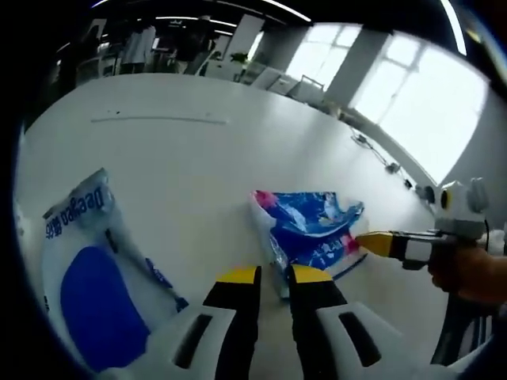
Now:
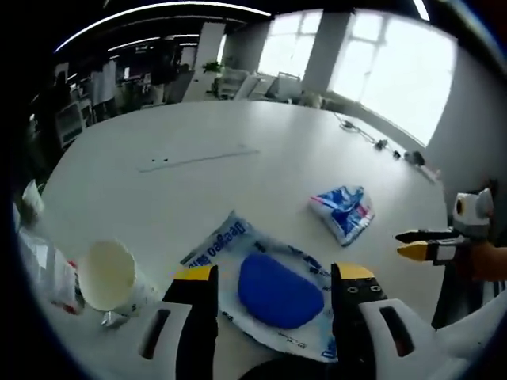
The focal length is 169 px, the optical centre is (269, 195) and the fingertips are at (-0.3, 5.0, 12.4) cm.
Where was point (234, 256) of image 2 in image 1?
[77, 239]
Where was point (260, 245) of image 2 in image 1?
[111, 236]
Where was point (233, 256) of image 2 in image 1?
[77, 237]
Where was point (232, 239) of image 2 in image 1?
[86, 211]
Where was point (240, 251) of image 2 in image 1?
[87, 234]
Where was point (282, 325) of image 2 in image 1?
out of view
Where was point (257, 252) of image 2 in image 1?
[107, 246]
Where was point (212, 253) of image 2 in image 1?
[64, 220]
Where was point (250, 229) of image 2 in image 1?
[111, 207]
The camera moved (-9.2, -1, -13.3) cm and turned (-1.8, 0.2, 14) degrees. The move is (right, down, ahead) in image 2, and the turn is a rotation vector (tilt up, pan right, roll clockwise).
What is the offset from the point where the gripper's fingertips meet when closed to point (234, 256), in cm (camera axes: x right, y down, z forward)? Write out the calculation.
Same point in image 1: (77, 239)
Lens distortion: too large to triangulate
Depth ≈ 19.6 cm
Right of the camera ≈ -4.3 cm
Down from the camera ≈ 7.7 cm
From the fingertips = (right, down, depth) − fingertips = (-4.3, 7.7, 19.6) − (-0.3, 5.0, 12.4) = (-4.0, 2.7, 7.2) cm
If I closed now, would that point be between the fingertips? no
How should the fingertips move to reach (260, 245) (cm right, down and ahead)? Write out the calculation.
Same point in image 1: (111, 236)
Lens distortion: too large to triangulate
Depth ≈ 21.3 cm
Right of the camera ≈ -1.2 cm
Down from the camera ≈ 6.5 cm
From the fingertips = (right, down, depth) − fingertips = (-1.2, 6.5, 21.3) − (-0.3, 5.0, 12.4) = (-0.9, 1.5, 8.9) cm
If I closed now, would that point be between the fingertips? no
